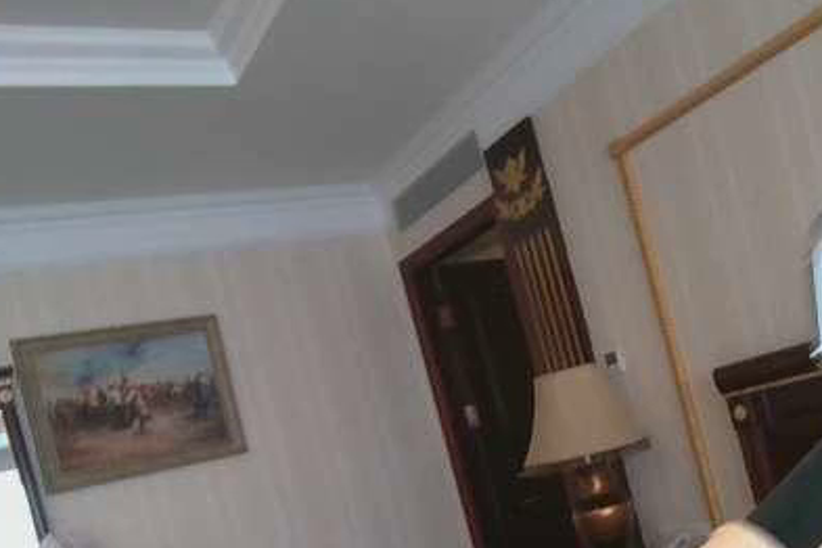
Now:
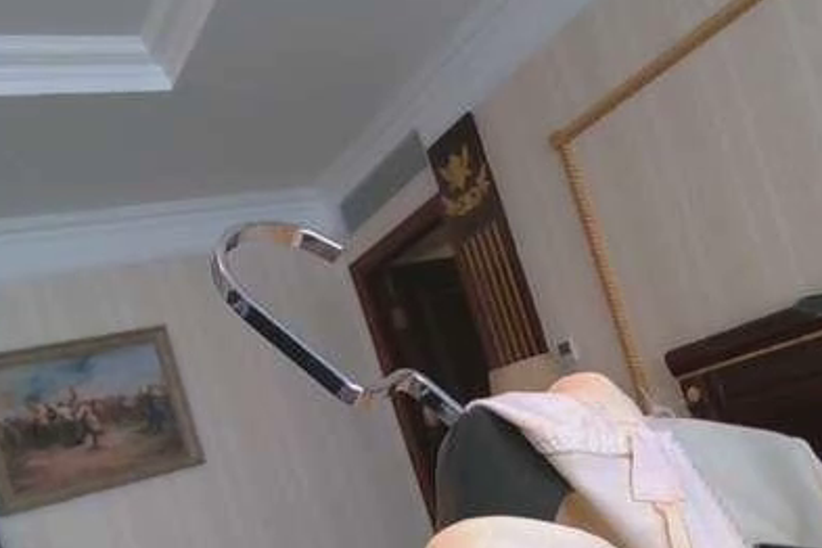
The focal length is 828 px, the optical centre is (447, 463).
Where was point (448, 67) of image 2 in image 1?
[509, 71]
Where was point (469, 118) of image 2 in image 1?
[528, 122]
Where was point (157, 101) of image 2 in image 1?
[221, 96]
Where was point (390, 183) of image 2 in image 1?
[444, 182]
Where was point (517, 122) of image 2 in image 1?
[576, 129]
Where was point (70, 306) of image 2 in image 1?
[124, 292]
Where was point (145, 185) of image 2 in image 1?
[203, 175]
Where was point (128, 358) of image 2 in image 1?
[179, 345]
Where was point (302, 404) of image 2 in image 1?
[345, 399]
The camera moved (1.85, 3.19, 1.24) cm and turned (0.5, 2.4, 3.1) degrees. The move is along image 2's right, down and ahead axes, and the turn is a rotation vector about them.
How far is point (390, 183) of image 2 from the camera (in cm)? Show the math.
Same point in image 1: (444, 182)
Lens distortion: small
Corrected for the turn = (444, 182) rotated by (-0.5, -2.4, -3.1) degrees = (394, 191)
Shift in y = 191 - 183 = 8 px, too small to triangulate
Depth ≈ 351.5 cm
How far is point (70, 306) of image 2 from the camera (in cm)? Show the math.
Same point in image 1: (124, 292)
Lens distortion: small
Corrected for the turn = (124, 292) rotated by (-0.5, -2.4, -3.1) degrees = (75, 315)
Shift in y = 315 - 306 = 9 px, too small to triangulate
Depth ≈ 329.0 cm
